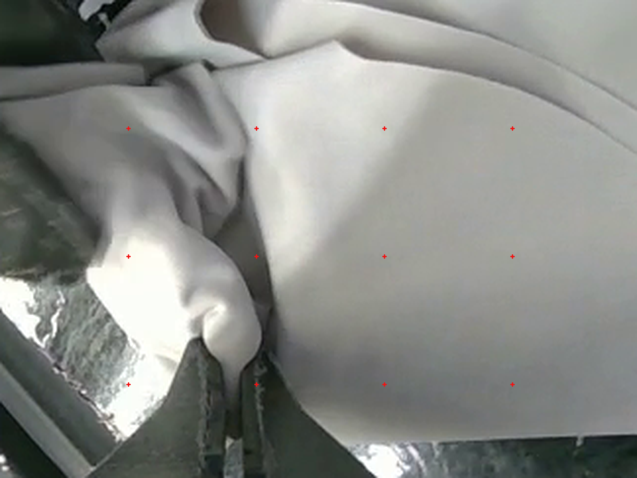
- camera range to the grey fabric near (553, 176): 11.5cm
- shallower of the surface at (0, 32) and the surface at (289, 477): the surface at (289, 477)
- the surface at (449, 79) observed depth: 11.8cm
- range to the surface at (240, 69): 12.9cm
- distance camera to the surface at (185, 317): 12.9cm
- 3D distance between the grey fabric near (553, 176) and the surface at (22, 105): 8.2cm
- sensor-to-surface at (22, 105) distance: 12.0cm
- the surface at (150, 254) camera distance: 12.8cm
